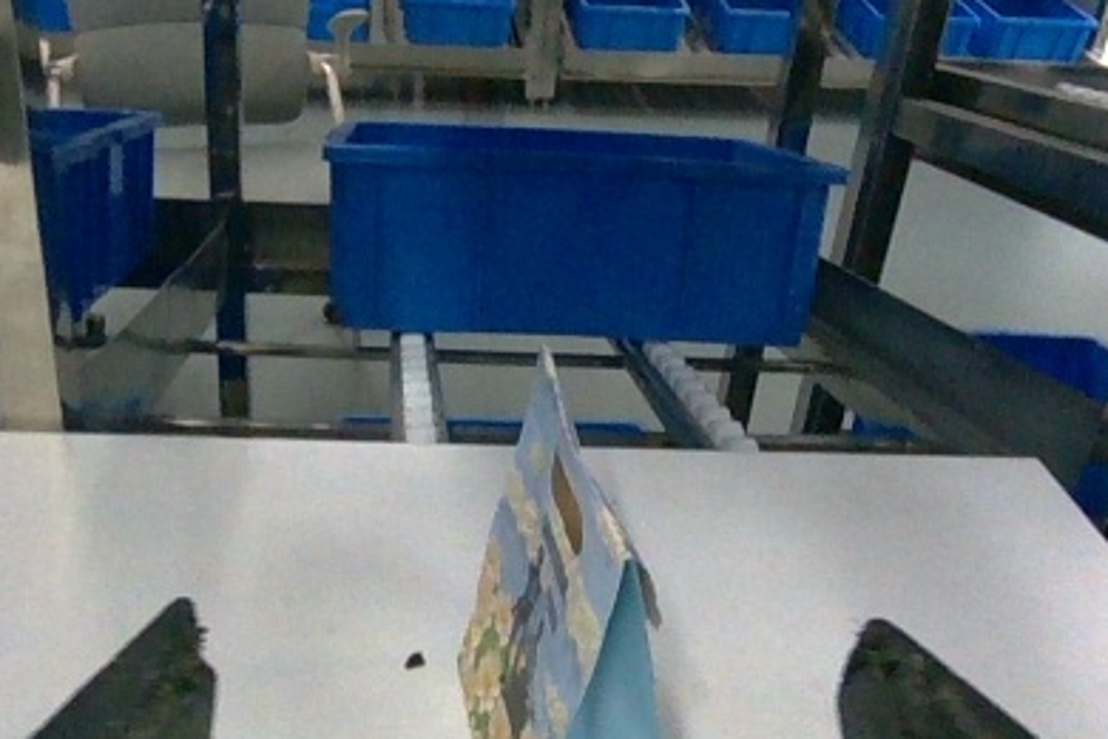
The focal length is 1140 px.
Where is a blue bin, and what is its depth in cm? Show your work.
Location: (467, 228)
Edge pixels: (330, 224), (816, 242)
Span in pixels = √((816 − 330)² + (242 − 224)²) = 486 px
Real span ≈ 44.0 cm
Depth = focal length × real span / span in pixels = 1140 × 44.0 / 486 = 103.2 cm
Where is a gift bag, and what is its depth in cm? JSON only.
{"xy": [555, 666], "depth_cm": 37.4}
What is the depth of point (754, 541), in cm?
57.7
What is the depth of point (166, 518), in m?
0.57
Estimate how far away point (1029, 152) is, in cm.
98.5
